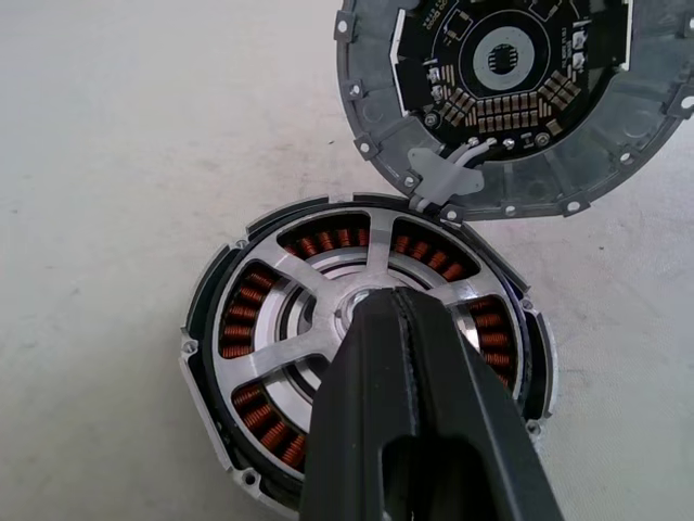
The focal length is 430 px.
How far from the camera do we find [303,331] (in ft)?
0.353

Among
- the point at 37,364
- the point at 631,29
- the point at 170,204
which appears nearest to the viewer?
the point at 631,29

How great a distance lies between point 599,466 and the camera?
0.345ft

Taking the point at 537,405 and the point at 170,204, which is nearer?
the point at 537,405

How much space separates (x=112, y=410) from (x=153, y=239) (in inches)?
2.45

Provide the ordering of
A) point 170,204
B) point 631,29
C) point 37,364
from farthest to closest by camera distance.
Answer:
point 170,204 > point 37,364 > point 631,29

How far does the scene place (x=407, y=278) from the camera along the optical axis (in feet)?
0.376

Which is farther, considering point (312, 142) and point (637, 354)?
point (312, 142)

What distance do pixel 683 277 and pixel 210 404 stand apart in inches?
6.19

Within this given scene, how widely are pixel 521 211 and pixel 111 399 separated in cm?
12.0

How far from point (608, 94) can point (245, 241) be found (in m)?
0.095

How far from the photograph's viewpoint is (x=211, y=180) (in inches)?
6.78

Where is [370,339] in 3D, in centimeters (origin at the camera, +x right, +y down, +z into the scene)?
(0.4, 1.4, 7.6)

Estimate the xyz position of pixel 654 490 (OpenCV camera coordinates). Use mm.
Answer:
(75, 55, 102)

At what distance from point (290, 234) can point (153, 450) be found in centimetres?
6.5

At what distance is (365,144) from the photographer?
0.112 metres

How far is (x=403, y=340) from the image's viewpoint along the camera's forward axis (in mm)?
74

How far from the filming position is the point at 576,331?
0.424 ft

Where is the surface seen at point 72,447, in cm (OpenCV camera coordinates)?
(-6.9, 4.6, 10.6)

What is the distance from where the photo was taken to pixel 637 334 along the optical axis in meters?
0.130

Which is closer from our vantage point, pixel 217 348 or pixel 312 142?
pixel 217 348

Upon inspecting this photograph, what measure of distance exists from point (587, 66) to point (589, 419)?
8.9cm

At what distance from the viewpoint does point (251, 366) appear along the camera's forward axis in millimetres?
97
